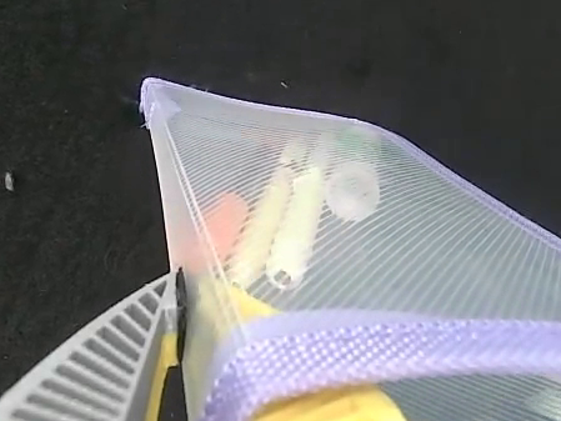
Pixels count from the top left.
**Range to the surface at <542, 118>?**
about 32.8 centimetres

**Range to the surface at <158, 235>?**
about 27.0 centimetres

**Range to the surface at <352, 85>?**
about 29.7 centimetres

